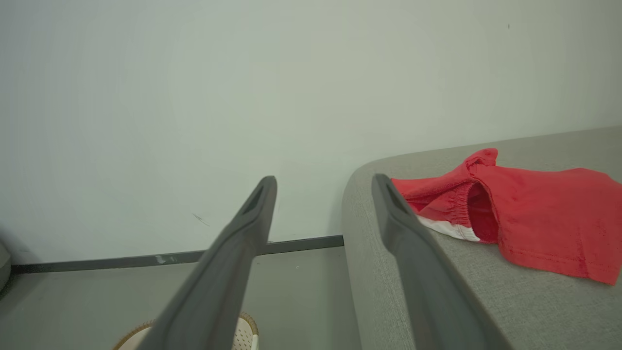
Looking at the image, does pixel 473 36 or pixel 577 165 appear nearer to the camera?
pixel 577 165

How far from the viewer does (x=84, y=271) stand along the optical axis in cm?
83.2

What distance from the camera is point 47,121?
0.581m

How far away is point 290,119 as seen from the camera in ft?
1.898

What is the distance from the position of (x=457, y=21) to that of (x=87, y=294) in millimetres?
1259

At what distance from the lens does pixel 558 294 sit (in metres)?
0.210

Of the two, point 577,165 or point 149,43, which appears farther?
point 149,43

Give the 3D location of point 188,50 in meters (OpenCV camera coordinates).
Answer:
(-0.263, -0.262, 0.504)

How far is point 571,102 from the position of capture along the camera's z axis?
537mm

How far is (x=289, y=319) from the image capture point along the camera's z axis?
1.949 feet

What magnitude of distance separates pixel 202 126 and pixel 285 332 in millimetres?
538

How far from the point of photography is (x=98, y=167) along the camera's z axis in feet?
2.119

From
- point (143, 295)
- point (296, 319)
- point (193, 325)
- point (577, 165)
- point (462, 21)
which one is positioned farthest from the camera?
point (143, 295)

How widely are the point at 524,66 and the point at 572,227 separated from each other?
1.479ft

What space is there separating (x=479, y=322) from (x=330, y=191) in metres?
0.626

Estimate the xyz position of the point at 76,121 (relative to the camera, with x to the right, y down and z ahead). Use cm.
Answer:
(-59.7, -13.2, 58.2)

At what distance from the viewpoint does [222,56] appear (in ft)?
1.676

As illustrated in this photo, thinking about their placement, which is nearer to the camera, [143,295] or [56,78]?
[56,78]

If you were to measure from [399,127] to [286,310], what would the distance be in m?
0.544

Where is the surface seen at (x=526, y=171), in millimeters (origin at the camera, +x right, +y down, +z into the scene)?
(249, -2, 272)

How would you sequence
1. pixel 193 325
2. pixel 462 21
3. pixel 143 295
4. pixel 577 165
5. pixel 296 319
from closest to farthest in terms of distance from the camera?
pixel 193 325, pixel 577 165, pixel 462 21, pixel 296 319, pixel 143 295

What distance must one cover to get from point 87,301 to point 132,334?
450mm

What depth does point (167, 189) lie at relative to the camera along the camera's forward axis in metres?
0.680
